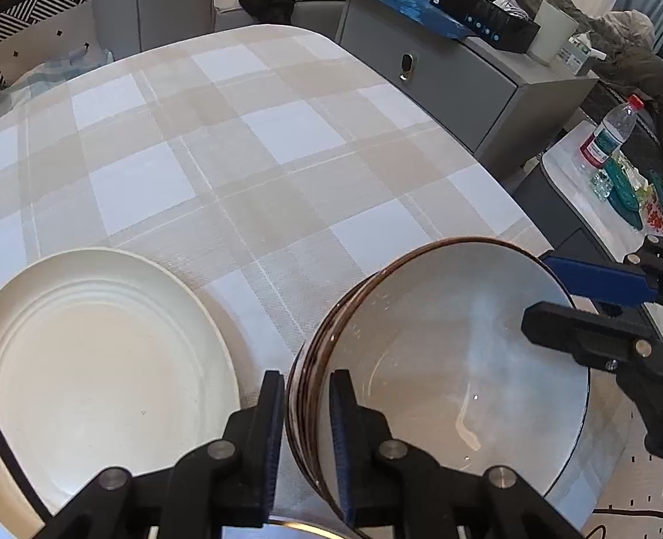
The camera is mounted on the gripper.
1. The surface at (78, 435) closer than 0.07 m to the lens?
Nope.
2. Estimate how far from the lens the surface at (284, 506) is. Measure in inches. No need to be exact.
~7 in.
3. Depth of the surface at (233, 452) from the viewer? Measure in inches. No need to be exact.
~3 in.
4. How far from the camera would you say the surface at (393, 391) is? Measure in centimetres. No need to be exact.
~14 cm.
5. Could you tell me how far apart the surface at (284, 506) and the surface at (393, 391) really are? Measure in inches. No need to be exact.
~4 in.
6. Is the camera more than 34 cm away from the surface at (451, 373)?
Nope.
